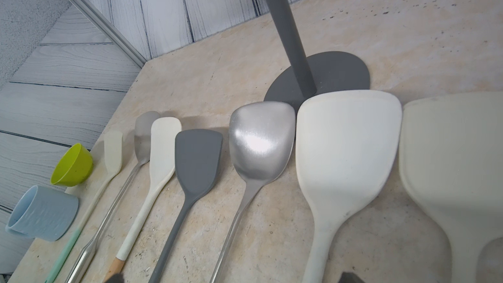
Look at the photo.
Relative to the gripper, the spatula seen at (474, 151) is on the right.
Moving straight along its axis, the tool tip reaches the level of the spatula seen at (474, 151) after 3 in.
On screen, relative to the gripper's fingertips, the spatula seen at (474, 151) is higher.
